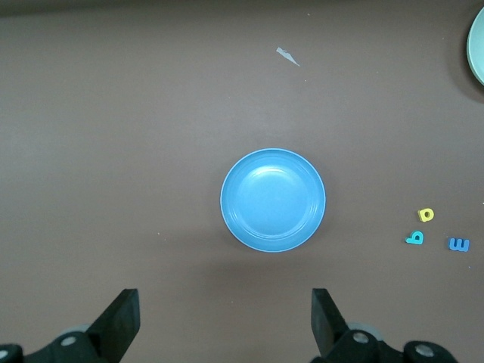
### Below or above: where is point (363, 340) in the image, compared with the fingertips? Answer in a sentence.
In the image, point (363, 340) is below the fingertips.

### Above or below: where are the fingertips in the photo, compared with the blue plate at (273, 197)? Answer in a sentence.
In the photo, the fingertips are below the blue plate at (273, 197).

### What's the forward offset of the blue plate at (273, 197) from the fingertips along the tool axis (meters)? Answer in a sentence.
Along the gripper's pointing direction, the blue plate at (273, 197) lies ahead of the fingertips by 0.408 meters.

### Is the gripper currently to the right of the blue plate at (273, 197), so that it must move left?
Nope

